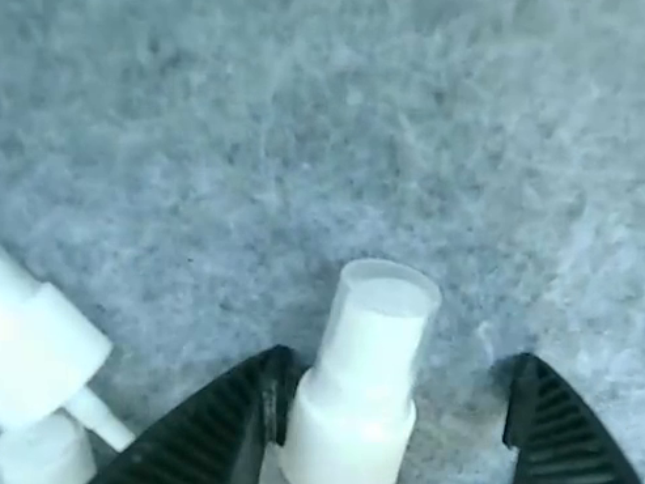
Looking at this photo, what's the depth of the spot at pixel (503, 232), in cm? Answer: Somewhere near 10.6 cm.
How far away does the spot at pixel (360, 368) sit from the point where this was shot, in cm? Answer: The spot at pixel (360, 368) sits about 9.8 cm away.
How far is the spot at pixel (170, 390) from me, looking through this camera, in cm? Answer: It's 12.2 cm away.
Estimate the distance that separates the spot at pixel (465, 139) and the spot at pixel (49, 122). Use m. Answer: Around 0.071 m.
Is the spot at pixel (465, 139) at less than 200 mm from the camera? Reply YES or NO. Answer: YES
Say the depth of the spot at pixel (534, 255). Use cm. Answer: 10.8 cm from the camera.
